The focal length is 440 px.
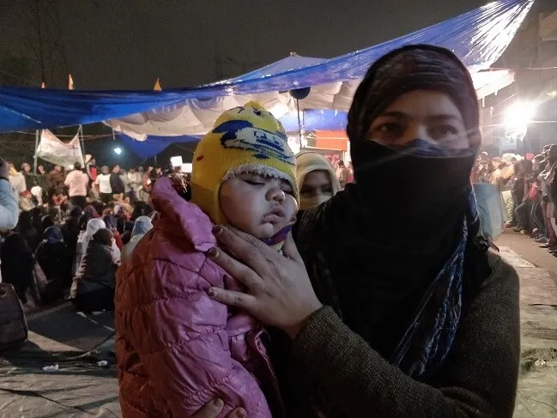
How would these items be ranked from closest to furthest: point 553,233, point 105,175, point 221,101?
point 221,101 → point 553,233 → point 105,175

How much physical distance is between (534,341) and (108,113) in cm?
532

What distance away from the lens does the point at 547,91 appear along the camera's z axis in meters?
17.6

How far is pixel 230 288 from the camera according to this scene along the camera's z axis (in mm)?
1067

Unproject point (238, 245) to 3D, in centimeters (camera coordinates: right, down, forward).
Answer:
(-10, 9, 109)

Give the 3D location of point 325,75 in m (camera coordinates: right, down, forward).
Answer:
(0.49, -1.39, 4.53)

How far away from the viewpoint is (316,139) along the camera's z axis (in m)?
11.4

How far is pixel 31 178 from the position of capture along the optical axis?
15.9 metres

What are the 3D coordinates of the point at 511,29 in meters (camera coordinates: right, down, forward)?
(2.45, -1.89, 4.58)

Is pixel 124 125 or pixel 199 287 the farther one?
pixel 124 125

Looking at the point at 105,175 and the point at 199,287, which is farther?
the point at 105,175

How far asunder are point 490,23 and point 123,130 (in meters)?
6.88

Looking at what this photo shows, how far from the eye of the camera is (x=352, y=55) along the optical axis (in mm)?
4425

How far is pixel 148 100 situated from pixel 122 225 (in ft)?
13.8

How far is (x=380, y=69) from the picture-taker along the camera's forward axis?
123 centimetres

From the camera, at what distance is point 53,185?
40.2ft

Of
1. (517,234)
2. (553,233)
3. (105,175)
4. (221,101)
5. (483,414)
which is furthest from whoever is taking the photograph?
(105,175)

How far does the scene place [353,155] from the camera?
49.6 inches

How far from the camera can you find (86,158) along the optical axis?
1364 centimetres

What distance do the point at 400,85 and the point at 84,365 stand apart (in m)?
4.45

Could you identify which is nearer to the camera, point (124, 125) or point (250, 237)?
point (250, 237)

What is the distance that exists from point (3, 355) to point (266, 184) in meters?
4.72

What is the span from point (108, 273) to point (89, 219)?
5.23ft
